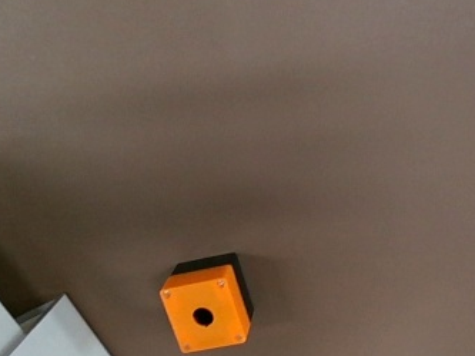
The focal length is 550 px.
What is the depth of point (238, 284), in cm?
61.2
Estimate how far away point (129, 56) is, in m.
0.548
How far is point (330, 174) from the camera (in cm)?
57.9
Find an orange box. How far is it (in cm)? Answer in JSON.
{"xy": [207, 302], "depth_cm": 57.6}
